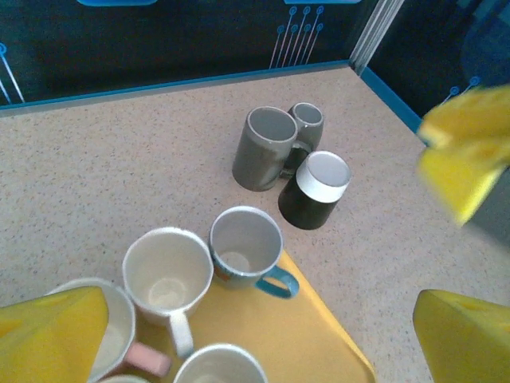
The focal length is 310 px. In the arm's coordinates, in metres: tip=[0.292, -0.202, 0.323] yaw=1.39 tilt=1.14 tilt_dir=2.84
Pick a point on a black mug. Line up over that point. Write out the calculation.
Black mug: at (315, 190)
Going straight down, the gripper lands: below the image
Gap right in the image ≈ 0.134 m
Gap up in the image ≈ 0.231 m
Image right, in the arm's axes = (cos(yaw), sin(yaw)) = (cos(1.39), sin(1.39)) = (0.180, 0.984)
Image up, in the arm's axes = (-sin(yaw), cos(yaw)) = (-0.984, 0.180)
Move = gap right · image right + gap up · image up = 0.134 · (0.180, 0.984) + 0.231 · (-0.984, 0.180) = (-0.203, 0.173) m
New position = tip + move = (0.292, -0.202) + (-0.203, 0.173) = (0.089, -0.029) m
Length of the move = √((-0.203)² + 0.173²) = 0.267 m
Already lined up (within 0.02 m)? 0.267 ≥ 0.02, so no
